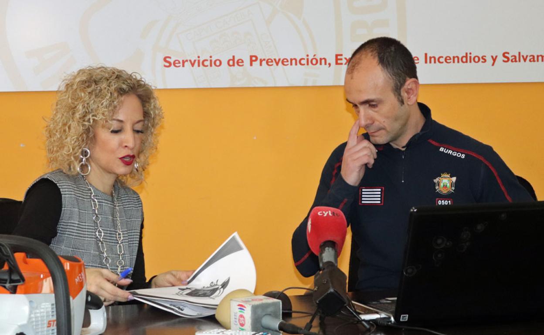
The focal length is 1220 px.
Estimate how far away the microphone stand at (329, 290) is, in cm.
195.4
